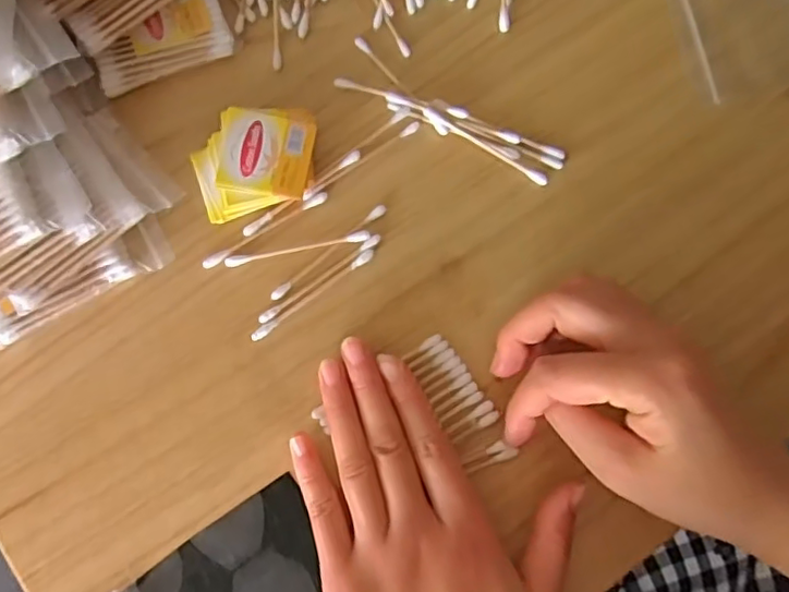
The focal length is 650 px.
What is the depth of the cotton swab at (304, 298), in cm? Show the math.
Opposite edges: (250, 337), (372, 248)
True size ≈ 7.5 cm
Size in the image = √((372 − 250)² + (337 − 248)²) = 151 px
Depth = focal length × true size ÷ size in the image = 650 × 7.5 ÷ 151 = 32.3 cm
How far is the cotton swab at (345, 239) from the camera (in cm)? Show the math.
Opposite edges: (225, 266), (380, 236)
True size ≈ 7.9 cm
Size in the image = √((380 − 225)² + (266 − 236)²) = 158 px
Depth = focal length × true size ÷ size in the image = 650 × 7.9 ÷ 158 = 32.5 cm
